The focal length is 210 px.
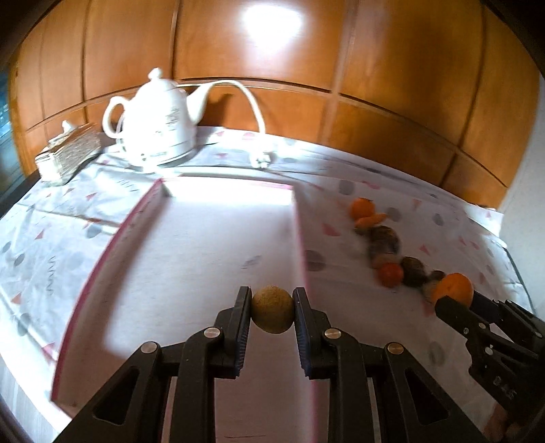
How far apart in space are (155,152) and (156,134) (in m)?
0.034

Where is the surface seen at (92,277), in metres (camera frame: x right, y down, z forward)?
(-0.155, 0.035, 0.130)

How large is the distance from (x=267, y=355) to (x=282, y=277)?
0.251 ft

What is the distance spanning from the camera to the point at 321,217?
27.6cm

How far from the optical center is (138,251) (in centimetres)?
19.2

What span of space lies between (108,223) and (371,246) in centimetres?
34.0

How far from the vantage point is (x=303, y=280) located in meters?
0.167

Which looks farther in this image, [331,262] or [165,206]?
[165,206]

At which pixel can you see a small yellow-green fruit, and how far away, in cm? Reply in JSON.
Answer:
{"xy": [273, 309], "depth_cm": 9.9}

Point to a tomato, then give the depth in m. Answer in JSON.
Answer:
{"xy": [391, 274], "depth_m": 0.201}

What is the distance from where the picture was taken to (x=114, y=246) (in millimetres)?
166

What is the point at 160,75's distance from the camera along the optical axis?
10.03 inches

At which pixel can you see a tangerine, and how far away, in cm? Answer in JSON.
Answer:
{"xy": [363, 208], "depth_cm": 27.6}

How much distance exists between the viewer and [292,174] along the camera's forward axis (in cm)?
34.5

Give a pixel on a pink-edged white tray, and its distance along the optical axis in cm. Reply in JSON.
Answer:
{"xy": [191, 259], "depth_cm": 19.5}

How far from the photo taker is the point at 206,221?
238 millimetres

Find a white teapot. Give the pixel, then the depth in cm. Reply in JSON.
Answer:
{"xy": [153, 119], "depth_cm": 27.0}

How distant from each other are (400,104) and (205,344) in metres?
0.541

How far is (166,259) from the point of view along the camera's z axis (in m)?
0.190

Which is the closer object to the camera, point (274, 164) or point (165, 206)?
point (165, 206)

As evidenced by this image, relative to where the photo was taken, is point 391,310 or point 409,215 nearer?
point 391,310

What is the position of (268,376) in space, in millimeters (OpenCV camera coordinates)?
(-1, 101, 127)
